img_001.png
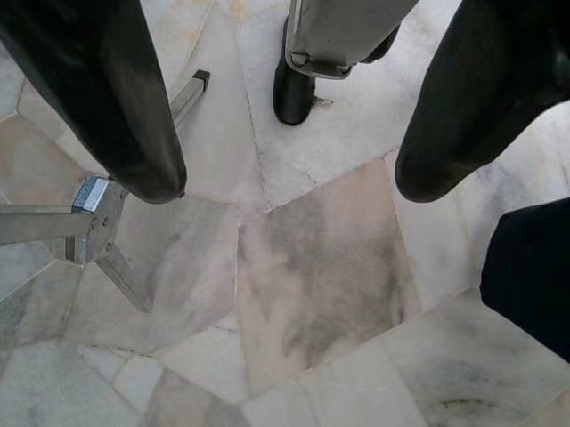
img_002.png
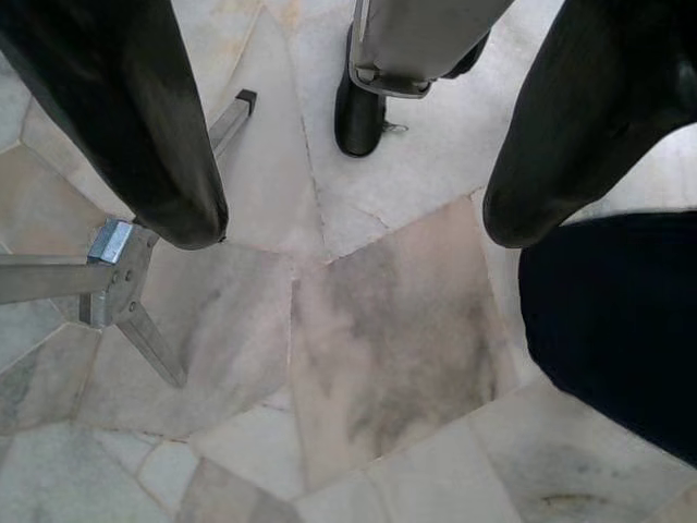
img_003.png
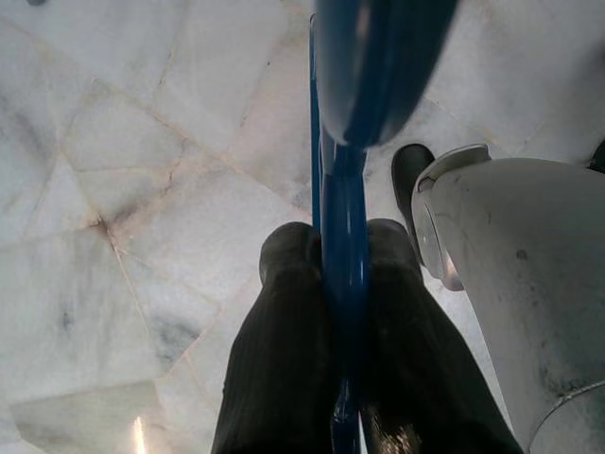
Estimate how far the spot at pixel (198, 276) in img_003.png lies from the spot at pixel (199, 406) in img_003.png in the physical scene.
Around 26.4 cm.
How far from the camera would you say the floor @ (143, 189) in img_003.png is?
Around 64.6 cm.
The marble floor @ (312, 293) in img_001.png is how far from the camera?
Approximately 66.0 cm.
